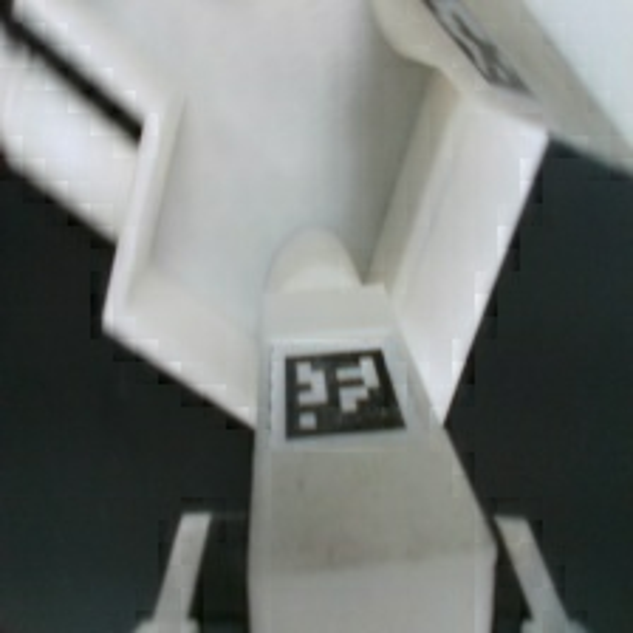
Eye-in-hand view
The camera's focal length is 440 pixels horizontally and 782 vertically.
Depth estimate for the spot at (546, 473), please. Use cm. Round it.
17 cm.
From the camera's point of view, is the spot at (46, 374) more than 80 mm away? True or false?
True.
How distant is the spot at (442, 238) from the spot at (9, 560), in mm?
157 mm.
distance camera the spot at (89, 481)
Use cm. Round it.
15 cm.
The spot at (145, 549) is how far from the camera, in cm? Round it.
16 cm.
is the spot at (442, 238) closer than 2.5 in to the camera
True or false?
False.
